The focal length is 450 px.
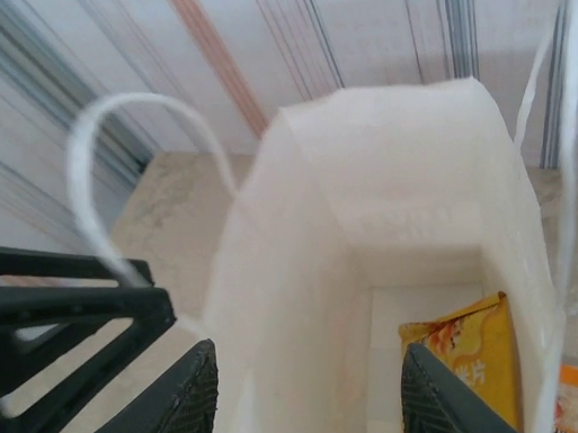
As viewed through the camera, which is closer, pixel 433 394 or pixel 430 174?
pixel 433 394

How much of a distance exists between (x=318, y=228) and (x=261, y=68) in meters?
0.24

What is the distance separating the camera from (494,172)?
0.26 metres

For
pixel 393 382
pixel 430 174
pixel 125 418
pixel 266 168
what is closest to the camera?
pixel 125 418

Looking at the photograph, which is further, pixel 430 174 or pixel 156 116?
pixel 156 116

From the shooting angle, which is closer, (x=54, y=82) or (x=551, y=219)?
(x=551, y=219)

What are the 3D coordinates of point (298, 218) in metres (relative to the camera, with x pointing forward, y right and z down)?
(0.308, 0.006, 0.002)

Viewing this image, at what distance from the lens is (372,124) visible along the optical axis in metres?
0.27

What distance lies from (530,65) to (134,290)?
37.5cm

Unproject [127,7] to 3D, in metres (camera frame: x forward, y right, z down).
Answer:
(0.494, -0.178, -0.232)

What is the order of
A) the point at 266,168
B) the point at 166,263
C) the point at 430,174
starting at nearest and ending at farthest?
1. the point at 266,168
2. the point at 430,174
3. the point at 166,263

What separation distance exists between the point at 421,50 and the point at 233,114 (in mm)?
276

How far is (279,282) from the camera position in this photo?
29.4 cm

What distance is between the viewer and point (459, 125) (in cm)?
25.4

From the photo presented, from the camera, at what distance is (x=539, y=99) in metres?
0.40

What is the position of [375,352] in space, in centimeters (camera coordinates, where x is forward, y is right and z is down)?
(43.5, 8.6, 13.5)

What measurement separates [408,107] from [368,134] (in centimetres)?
3.2

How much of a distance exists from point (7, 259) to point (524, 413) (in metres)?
0.30

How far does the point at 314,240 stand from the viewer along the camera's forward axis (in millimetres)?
334

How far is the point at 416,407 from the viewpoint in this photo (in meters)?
0.09

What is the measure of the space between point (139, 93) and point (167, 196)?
0.16 m

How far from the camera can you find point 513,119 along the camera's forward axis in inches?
16.98

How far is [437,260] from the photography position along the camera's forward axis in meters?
0.40
